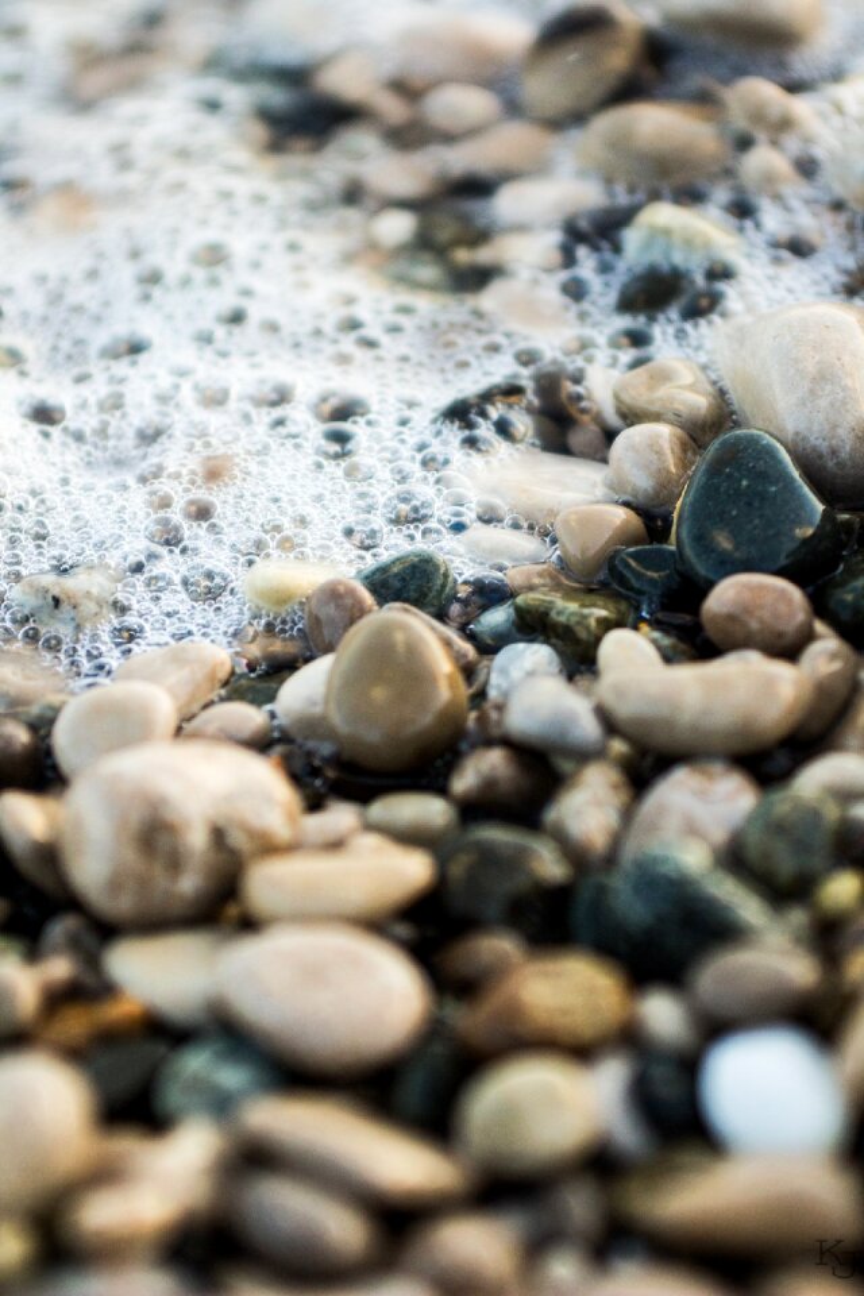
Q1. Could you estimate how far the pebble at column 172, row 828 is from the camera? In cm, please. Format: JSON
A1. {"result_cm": 32.1}

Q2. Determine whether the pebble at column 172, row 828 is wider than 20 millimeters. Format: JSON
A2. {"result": true}

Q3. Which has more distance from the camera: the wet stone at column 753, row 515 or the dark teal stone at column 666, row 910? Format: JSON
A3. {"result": "wet stone"}

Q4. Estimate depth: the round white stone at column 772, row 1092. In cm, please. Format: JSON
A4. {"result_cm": 28.4}

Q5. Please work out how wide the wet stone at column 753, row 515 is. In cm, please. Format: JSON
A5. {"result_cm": 3.5}

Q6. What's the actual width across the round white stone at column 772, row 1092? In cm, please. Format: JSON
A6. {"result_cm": 2.4}

